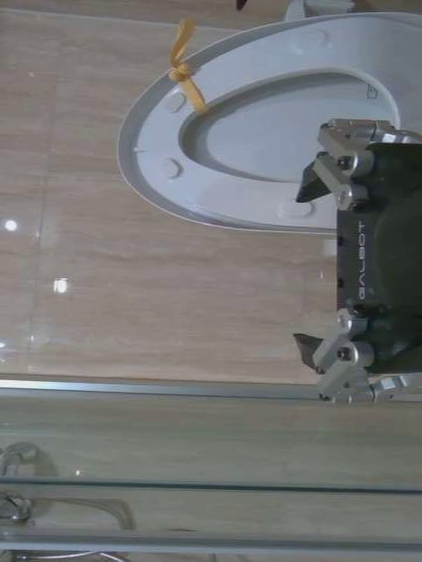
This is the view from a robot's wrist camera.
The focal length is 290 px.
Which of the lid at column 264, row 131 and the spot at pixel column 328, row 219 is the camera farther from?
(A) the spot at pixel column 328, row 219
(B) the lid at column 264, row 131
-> (B) the lid at column 264, row 131
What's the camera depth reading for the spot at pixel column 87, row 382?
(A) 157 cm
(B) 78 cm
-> (B) 78 cm
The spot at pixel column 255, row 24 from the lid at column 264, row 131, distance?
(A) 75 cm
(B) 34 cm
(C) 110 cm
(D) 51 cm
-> (D) 51 cm
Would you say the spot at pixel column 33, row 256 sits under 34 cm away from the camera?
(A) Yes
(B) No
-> (B) No
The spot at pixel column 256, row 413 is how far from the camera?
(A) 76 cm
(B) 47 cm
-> (A) 76 cm
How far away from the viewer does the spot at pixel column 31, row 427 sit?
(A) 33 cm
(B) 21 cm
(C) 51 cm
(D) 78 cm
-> (D) 78 cm
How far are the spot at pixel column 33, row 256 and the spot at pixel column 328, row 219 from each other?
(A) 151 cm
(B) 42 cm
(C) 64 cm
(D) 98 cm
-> (C) 64 cm
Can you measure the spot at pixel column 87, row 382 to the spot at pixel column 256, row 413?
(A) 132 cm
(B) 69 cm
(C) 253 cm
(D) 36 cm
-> (D) 36 cm
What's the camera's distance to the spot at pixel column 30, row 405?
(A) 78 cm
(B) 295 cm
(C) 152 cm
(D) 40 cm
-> (A) 78 cm
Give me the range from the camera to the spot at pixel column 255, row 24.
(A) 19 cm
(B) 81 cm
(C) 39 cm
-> (B) 81 cm
